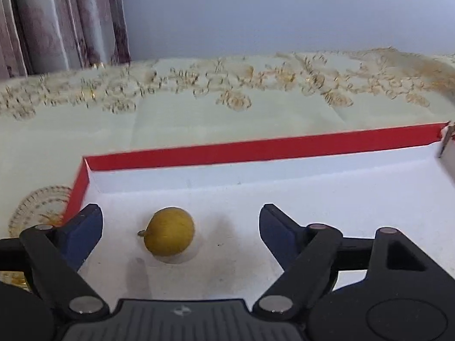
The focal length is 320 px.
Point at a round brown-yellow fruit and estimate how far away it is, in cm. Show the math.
Pixel: (168, 233)
Edges: (149, 251), (188, 213)
Size in pixels = √((188 − 149)² + (251 − 213)²) = 54 px
Real size ≈ 3.2 cm
Distance from the camera = focal length × real size / size in pixels = 320 × 3.2 / 54 = 19.0 cm
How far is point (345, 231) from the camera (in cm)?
18.9
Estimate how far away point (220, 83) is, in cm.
36.6
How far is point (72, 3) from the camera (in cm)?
77.6
